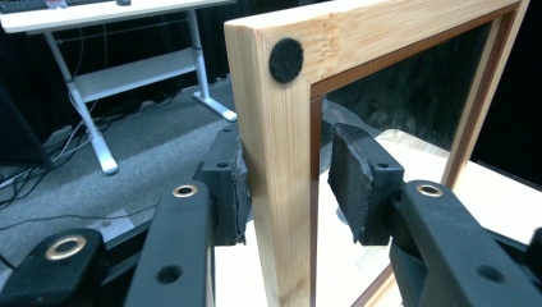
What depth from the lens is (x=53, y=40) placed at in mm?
1290

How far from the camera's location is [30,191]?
1.334 meters

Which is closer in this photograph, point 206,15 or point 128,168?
point 128,168

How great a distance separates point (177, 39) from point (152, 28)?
0.166 m

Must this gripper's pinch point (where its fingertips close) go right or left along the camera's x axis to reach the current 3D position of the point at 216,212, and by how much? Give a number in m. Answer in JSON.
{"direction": "left", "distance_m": 0.026}

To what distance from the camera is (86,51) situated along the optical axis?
5.115 feet

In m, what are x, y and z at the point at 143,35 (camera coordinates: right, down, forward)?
(-0.788, -0.735, 1.708)

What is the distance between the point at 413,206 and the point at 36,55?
1953 millimetres

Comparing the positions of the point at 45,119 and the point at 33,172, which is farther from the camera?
the point at 45,119

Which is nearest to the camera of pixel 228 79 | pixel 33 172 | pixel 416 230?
pixel 416 230

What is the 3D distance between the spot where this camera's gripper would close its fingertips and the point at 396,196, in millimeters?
43

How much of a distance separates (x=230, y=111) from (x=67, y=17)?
3.175 ft

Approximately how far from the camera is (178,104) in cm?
201.4

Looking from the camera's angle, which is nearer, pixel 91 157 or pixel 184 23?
pixel 91 157

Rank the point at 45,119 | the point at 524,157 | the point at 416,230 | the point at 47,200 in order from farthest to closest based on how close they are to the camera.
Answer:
the point at 45,119 → the point at 47,200 → the point at 524,157 → the point at 416,230

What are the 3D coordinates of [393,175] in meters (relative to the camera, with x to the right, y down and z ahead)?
(0.033, 0.006, 0.076)

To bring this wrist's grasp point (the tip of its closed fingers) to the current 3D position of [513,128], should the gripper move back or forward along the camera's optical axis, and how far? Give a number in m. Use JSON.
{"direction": "forward", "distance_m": 0.348}

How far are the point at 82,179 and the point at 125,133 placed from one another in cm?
41.3

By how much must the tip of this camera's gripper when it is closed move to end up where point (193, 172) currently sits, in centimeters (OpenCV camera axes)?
(-41.2, 9.3, 133.2)

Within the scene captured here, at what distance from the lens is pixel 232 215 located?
8.1 centimetres

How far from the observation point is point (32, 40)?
140.8cm

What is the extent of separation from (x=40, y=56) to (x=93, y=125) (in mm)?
429

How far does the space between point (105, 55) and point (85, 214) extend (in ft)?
3.127

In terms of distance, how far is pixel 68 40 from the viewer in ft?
4.614

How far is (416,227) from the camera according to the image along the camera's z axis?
0.208ft

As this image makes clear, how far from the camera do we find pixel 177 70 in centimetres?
183.9

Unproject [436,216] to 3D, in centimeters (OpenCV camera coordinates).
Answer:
(3.7, 1.4, 6.2)
